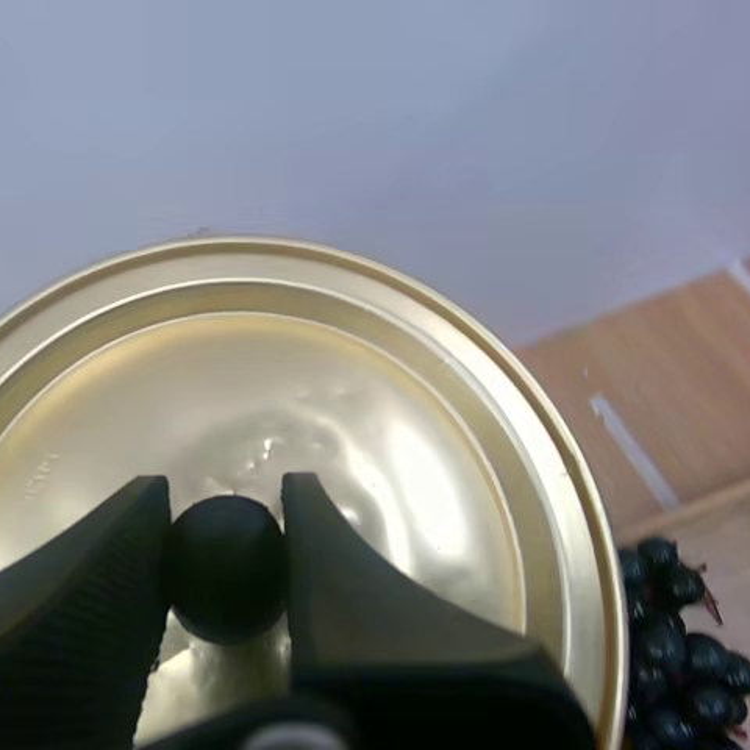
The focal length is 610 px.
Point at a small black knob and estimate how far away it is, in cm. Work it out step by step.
Position in the image: (227, 550)
Opposite edges: (225, 496), (225, 644)
Apparent size = 644 − 496 = 148 px
Actual size ≈ 2.8 cm
Distance = focal length × actual size / apparent size = 610 × 2.8 / 148 = 11.5 cm
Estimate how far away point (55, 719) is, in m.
0.071
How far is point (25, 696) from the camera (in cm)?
6.4
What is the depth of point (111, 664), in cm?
8.9
